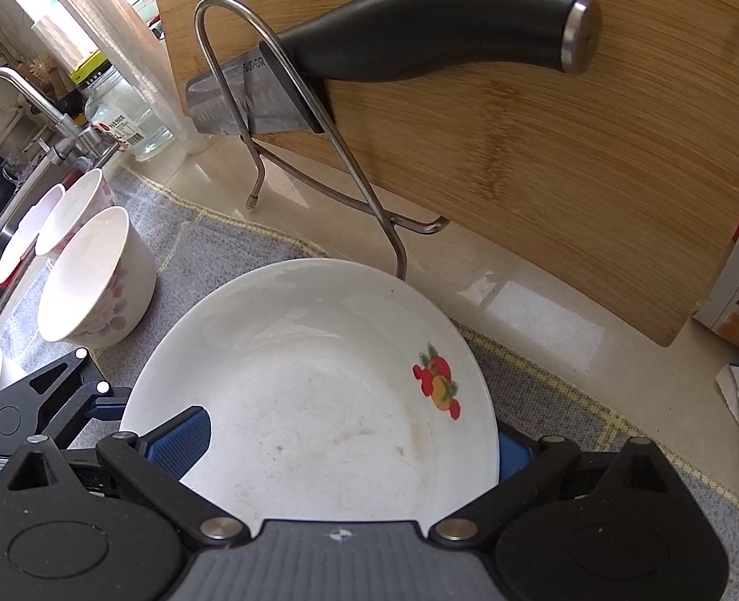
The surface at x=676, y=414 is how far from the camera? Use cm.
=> 12.4 cm
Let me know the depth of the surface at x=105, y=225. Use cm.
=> 25.2 cm
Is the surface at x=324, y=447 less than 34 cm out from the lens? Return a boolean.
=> true
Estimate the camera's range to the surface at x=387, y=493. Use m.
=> 0.144 m
